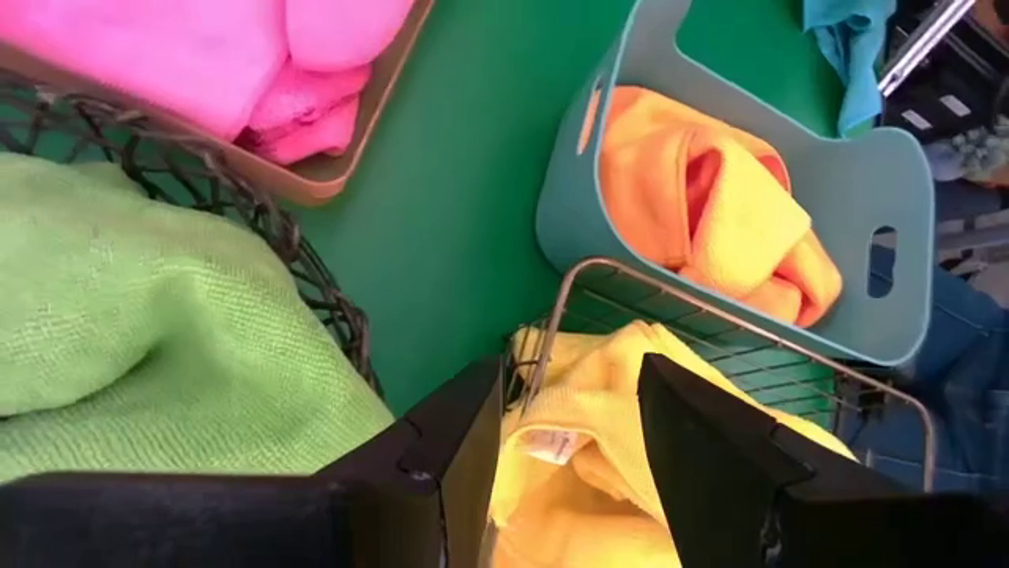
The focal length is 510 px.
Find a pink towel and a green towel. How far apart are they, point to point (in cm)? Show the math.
Pink towel: pixel (341, 30), depth ≈ 27.0 cm
Green towel: pixel (177, 371), depth ≈ 17.7 cm
Offset across the image ≈ 16.9 cm
Depth offset = 27.0 − 17.7 = 9.3 cm
Total distance = √(offset across the image² + depth offset²) = √(16.9² + 9.3²) = 19.3 cm
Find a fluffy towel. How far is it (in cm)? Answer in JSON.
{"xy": [710, 218], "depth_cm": 31.4}
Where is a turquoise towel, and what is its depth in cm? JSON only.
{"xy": [842, 44], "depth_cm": 53.3}
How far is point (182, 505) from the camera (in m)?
0.035
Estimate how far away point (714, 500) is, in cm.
7.0
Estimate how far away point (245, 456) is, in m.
0.160
